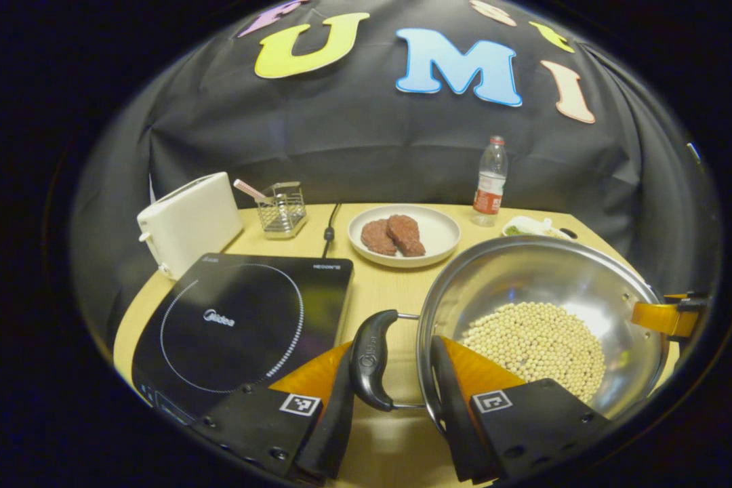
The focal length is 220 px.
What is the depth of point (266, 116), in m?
0.395
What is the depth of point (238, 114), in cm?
36.9
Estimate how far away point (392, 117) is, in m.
0.430
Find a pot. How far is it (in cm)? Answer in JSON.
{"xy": [523, 268], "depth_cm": 21.8}
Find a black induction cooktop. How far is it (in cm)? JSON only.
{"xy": [249, 314], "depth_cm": 18.3}
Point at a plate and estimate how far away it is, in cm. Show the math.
Location: (438, 228)
Endpoints: (349, 235), (460, 235)
Size in pixels = 460 − 349 = 111 px
Physical size ≈ 21.2 cm
Depth = focal length × physical size ÷ size in pixels = 220 × 21.2 ÷ 111 = 42.0 cm
